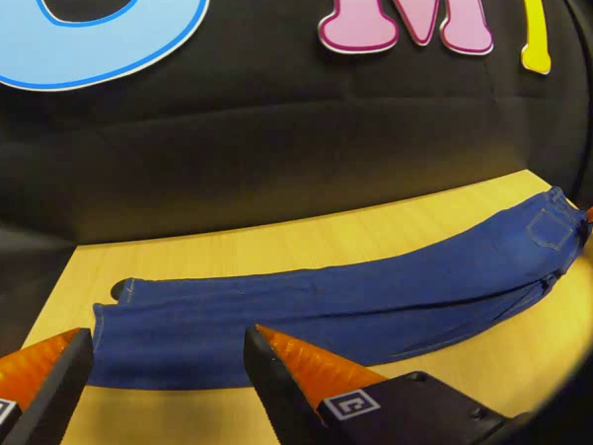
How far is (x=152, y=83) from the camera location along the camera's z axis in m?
0.284

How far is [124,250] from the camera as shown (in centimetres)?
52.1

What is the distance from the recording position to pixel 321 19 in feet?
0.954

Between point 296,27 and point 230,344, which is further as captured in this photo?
point 230,344

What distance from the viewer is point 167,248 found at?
53.4 centimetres

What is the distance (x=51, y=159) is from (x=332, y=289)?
444mm

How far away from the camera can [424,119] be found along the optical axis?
18.01 inches

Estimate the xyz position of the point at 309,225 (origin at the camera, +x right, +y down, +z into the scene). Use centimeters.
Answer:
(2.5, 0.7, 59.4)

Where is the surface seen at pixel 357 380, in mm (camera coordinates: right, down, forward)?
(30, 66, 106)

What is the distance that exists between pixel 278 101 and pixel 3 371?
1.254 ft

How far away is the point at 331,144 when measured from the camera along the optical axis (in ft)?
1.455

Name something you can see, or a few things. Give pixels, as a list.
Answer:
- wooden table (168, 440)

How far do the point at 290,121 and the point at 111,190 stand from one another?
0.282 metres

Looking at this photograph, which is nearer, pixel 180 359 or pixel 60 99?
pixel 60 99

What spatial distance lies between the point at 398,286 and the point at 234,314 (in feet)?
0.795

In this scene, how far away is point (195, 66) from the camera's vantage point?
0.943 feet

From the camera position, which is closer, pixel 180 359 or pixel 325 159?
pixel 180 359

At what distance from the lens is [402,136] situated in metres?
0.472
